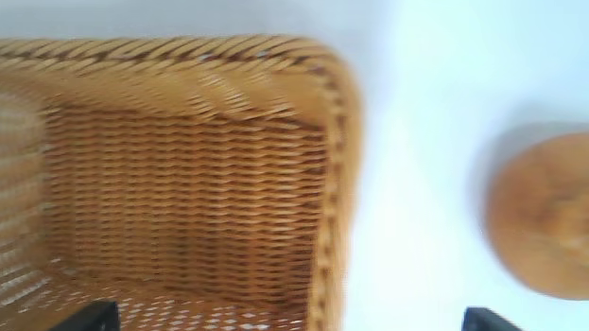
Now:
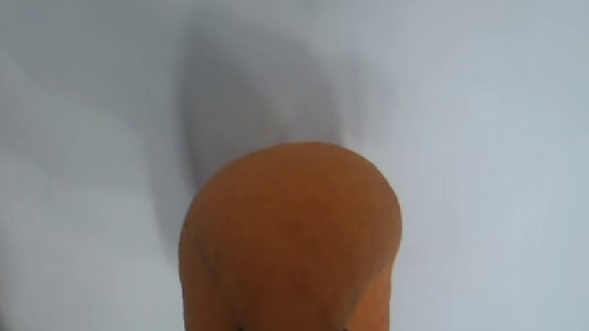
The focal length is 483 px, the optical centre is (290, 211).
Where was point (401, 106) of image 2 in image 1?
out of view
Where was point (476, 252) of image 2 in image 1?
out of view
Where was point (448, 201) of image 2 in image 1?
out of view
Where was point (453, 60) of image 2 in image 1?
out of view
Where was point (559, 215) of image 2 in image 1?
out of view
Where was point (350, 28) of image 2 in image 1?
out of view
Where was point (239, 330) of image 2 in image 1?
on the gripper
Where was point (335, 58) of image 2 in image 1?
out of view
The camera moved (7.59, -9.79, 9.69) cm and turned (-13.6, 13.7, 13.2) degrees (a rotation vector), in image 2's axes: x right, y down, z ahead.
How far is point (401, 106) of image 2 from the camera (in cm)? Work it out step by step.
Match in image 1: out of view, so can't triangulate
Estimated depth ≈ 16.1 cm
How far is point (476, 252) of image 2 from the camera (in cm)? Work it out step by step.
Match in image 1: out of view, so can't triangulate
Estimated depth ≈ 18.3 cm
